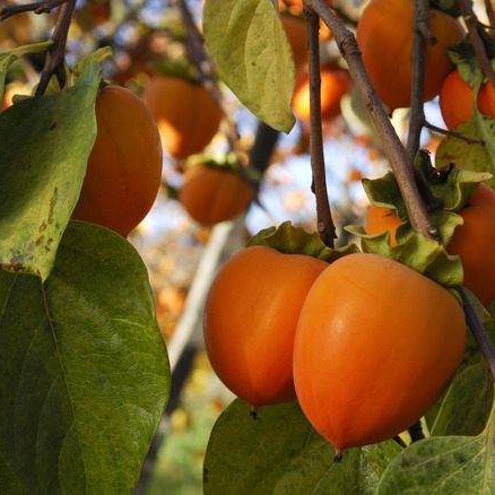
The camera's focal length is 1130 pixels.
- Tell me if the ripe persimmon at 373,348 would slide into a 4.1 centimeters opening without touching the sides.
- no
